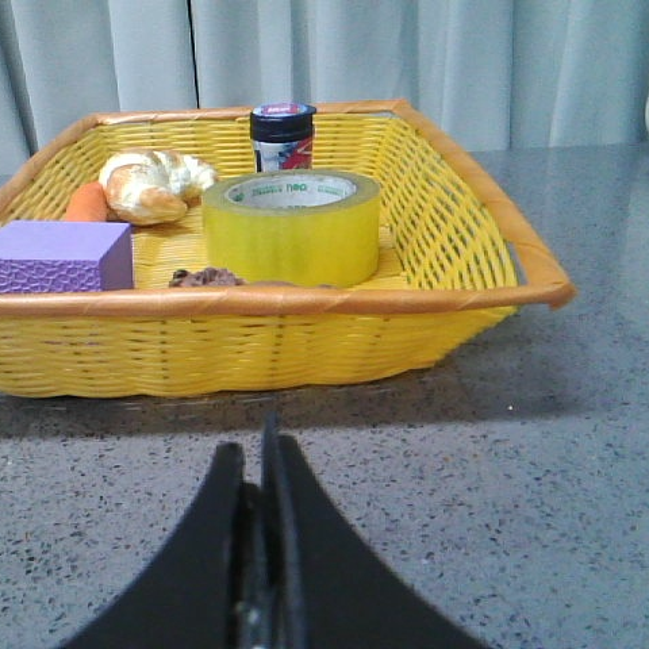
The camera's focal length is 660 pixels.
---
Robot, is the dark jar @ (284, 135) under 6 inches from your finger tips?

No

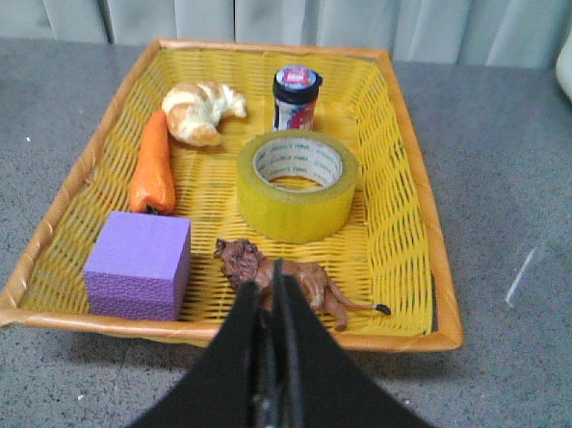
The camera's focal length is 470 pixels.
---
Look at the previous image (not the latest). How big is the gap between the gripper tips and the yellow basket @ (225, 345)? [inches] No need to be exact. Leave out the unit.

6

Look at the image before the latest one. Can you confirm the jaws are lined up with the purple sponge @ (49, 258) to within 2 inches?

No

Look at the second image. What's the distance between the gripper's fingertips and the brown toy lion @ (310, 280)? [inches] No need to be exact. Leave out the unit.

9

